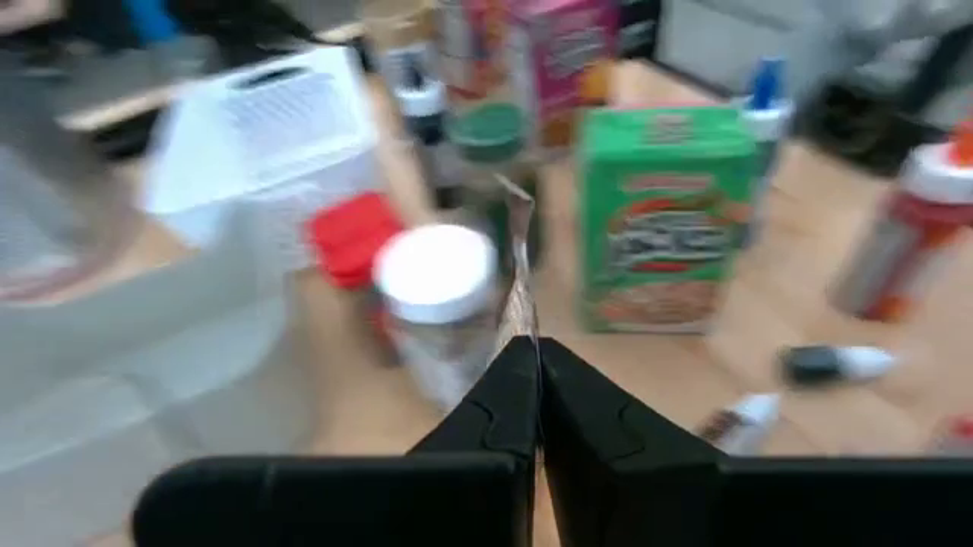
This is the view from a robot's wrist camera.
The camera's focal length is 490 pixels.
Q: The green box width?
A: 75mm.
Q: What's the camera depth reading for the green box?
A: 225mm.
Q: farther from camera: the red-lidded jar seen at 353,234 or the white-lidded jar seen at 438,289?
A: The red-lidded jar.
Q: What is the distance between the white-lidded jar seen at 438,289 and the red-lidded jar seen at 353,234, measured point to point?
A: 90mm.
